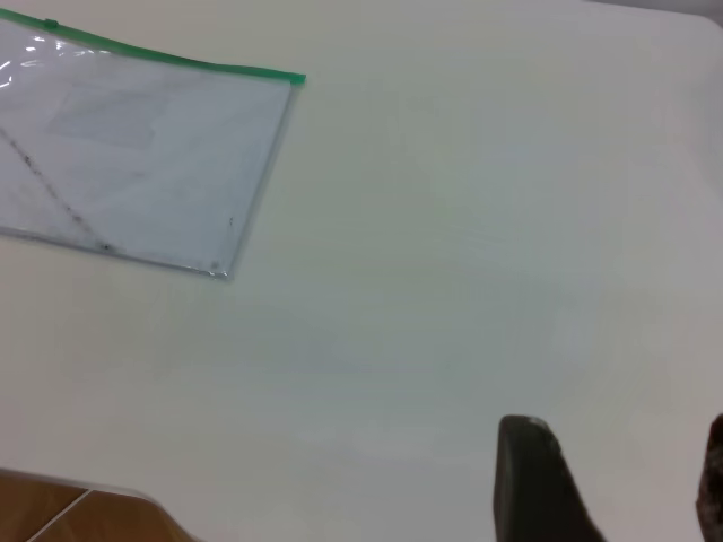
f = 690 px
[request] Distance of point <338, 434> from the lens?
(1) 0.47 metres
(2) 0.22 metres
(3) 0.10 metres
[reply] 1
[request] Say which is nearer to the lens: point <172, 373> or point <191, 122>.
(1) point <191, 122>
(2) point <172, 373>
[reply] 2
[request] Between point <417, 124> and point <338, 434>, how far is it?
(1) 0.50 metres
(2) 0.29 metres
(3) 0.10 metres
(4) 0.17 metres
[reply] 2
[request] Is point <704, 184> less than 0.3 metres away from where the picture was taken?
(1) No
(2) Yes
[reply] 1
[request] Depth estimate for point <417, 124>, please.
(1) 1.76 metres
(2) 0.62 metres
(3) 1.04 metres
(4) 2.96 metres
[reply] 2
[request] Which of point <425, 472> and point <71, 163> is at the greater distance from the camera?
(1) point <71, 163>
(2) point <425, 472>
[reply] 1
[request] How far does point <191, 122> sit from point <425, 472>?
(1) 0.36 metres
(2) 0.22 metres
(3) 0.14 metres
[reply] 1
